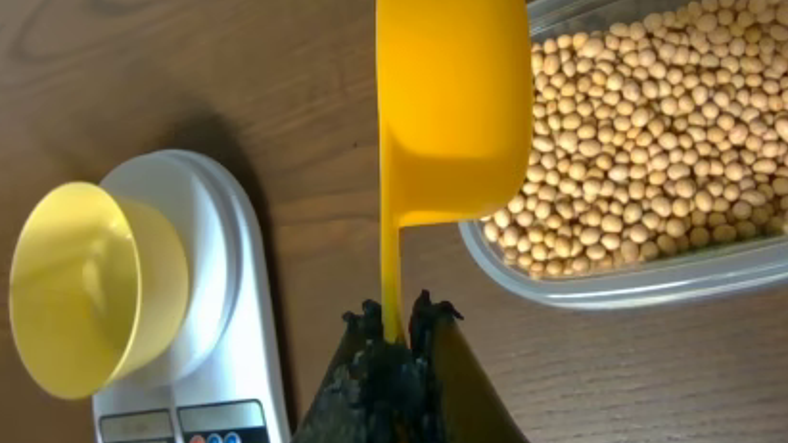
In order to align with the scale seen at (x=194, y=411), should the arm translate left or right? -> left
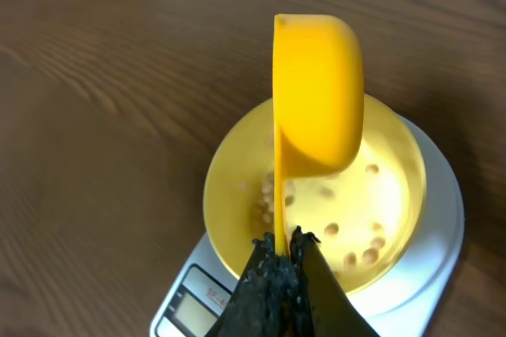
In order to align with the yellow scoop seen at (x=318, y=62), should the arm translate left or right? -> right
